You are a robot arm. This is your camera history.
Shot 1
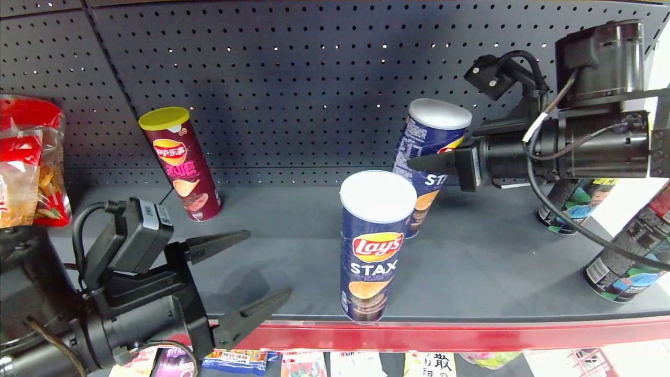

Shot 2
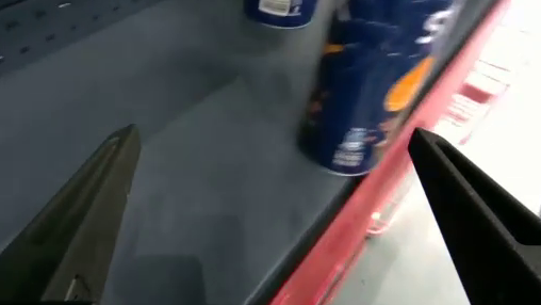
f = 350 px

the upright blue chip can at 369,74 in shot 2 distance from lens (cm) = 19.9
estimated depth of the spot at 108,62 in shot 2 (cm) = 32.9
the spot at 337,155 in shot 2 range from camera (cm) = 24.9
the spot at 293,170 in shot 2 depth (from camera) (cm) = 26.3
